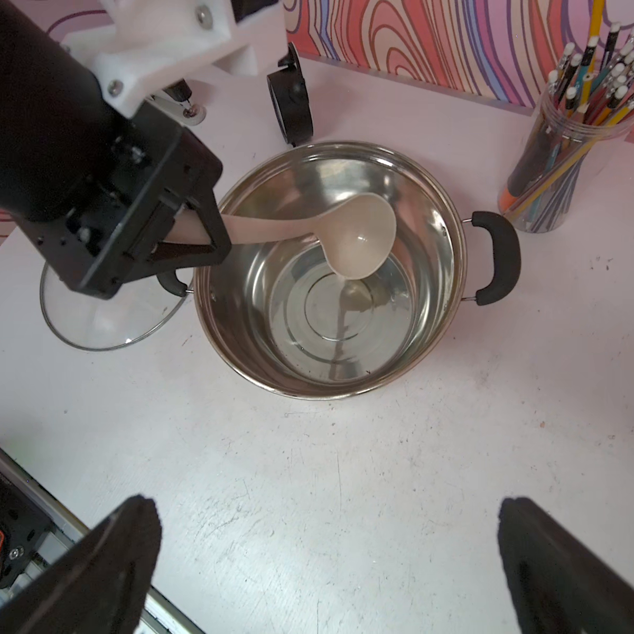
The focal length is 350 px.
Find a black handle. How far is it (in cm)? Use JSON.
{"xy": [491, 221], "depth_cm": 32.4}
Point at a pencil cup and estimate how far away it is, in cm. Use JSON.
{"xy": [561, 139], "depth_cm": 33.7}
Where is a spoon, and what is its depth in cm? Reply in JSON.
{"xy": [353, 230], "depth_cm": 40.6}
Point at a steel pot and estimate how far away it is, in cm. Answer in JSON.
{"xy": [318, 335], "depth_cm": 44.6}
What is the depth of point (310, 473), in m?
0.390
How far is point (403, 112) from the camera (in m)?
0.551
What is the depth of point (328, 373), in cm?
42.7
